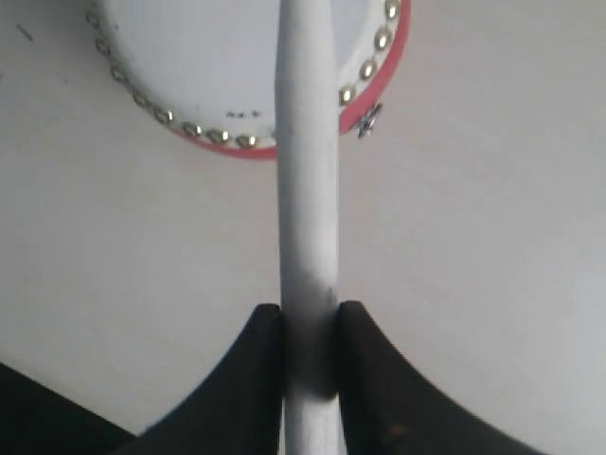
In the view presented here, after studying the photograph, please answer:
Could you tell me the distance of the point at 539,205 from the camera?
0.935ft

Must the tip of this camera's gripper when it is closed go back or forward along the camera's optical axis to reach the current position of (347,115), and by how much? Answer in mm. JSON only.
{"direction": "forward", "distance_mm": 79}

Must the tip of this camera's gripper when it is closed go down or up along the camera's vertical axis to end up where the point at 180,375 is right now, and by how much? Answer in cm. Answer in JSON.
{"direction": "down", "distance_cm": 8.1}

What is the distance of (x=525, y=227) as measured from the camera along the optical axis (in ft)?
0.946

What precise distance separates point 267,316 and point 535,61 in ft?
0.796

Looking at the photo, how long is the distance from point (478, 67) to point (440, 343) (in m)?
0.174

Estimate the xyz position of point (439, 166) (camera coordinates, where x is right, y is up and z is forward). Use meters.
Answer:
(0.084, 0.026, 0.285)

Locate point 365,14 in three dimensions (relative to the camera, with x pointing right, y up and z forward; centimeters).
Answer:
(2.3, 7.1, 17.1)

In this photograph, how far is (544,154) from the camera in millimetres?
279

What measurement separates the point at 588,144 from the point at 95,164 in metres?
0.302

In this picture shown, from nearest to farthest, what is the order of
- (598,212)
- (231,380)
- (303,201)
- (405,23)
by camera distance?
(231,380), (303,201), (405,23), (598,212)

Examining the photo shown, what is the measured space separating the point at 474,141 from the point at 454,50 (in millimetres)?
54

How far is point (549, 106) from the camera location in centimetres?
27.4

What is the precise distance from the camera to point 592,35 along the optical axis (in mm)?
267

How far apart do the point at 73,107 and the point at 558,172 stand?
11.80 inches

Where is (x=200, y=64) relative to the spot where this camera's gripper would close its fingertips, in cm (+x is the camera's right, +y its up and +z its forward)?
(-3.9, 8.8, 5.6)

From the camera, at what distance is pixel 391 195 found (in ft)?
0.954

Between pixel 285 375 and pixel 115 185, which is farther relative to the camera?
pixel 115 185

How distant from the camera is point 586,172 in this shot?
0.279 meters

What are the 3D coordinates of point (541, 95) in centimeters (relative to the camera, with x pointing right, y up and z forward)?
(13.9, 6.6, 27.4)

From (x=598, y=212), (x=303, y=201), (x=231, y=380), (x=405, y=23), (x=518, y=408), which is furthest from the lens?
(x=518, y=408)

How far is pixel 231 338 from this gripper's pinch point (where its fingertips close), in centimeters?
21.0

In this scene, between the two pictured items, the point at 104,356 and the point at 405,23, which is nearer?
the point at 405,23

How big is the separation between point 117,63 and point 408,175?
177 mm

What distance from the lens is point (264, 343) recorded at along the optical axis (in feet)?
0.310

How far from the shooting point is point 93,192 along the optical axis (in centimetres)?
30.5

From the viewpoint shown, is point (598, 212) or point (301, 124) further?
point (598, 212)
